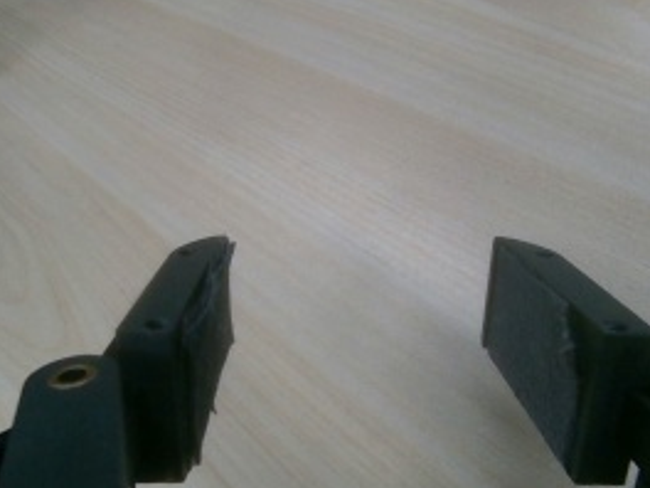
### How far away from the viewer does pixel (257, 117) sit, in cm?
About 19.3 cm

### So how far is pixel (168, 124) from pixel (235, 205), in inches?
About 2.1 in

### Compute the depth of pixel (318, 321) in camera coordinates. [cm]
About 15.0 cm

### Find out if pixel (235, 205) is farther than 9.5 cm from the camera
Yes

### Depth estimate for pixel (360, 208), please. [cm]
About 16.3 cm

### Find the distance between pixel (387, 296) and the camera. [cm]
About 14.7 cm

